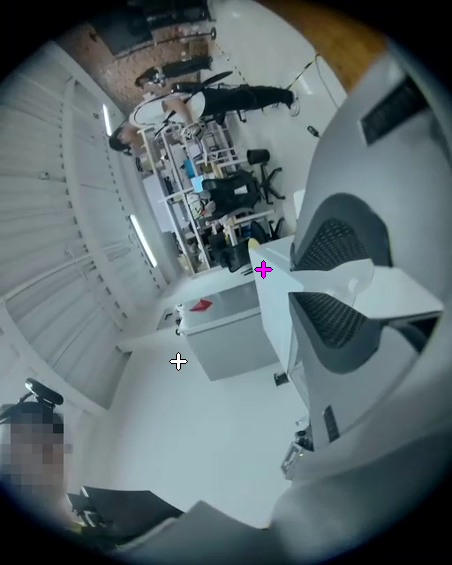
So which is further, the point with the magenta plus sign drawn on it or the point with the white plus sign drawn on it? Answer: point with the white plus sign drawn on it
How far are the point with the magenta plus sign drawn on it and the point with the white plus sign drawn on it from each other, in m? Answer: 1.45
